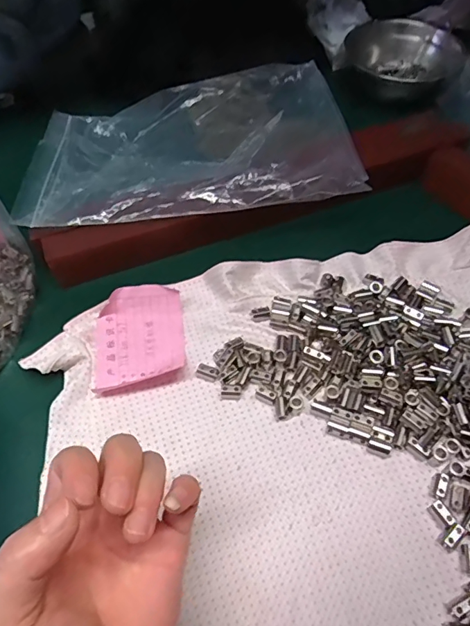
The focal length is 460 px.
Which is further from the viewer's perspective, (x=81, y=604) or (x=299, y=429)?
(x=299, y=429)

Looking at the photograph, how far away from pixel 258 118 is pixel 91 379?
283 millimetres

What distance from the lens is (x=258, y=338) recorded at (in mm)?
355

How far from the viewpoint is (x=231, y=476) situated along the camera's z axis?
0.986 ft

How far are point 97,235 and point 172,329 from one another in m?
0.099

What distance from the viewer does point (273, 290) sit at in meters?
0.378

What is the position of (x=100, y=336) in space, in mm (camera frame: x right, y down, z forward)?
(-102, 18, 347)

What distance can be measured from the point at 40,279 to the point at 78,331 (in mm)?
70

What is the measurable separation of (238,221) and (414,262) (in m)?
0.154

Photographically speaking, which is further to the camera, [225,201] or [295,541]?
[225,201]

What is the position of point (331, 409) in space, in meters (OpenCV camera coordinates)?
(0.067, 0.067, 0.316)

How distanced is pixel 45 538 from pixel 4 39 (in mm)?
541

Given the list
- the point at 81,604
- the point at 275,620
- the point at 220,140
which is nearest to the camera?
the point at 81,604

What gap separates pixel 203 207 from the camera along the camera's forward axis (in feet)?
1.205

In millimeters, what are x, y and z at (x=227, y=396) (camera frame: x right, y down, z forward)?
(-5, 60, 328)

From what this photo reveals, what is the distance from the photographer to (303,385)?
1.092 feet

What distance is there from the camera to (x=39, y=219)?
362 mm

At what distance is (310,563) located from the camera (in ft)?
0.885

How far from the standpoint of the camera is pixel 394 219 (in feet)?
1.426

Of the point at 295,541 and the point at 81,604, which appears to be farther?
the point at 295,541

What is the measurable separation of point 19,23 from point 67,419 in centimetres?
45.2

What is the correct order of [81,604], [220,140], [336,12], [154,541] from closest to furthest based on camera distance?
[81,604], [154,541], [220,140], [336,12]

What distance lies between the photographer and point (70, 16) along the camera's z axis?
579 mm
